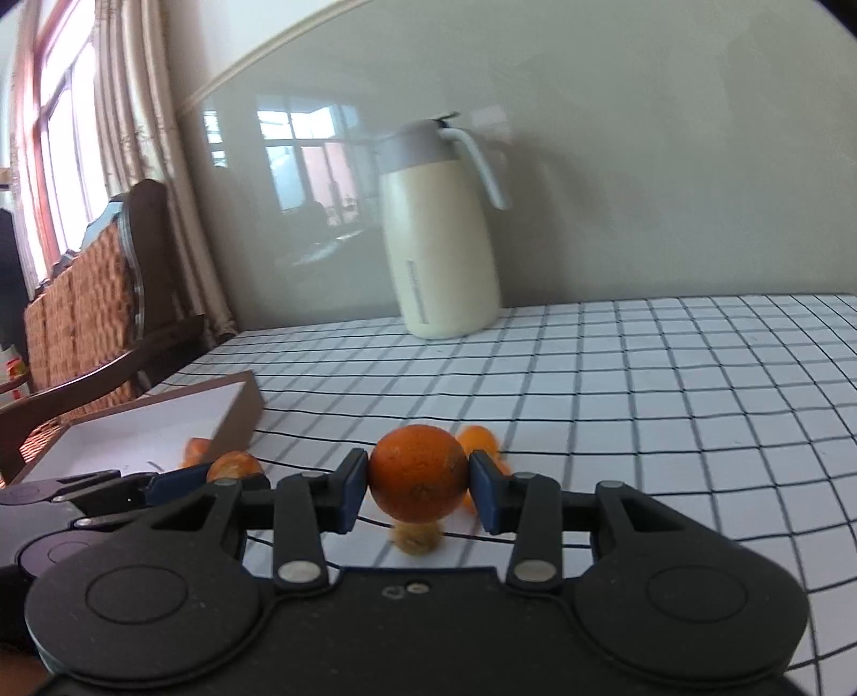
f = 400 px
Query: The cream thermos jug — how wide is it in reality? Answer in inches. Answer in a sentence.
Result: I'd say 5.0 inches.
Query: How far back from the lens is the cream thermos jug? Answer in inches. Answer in a sentence.
Result: It's 17.6 inches away.
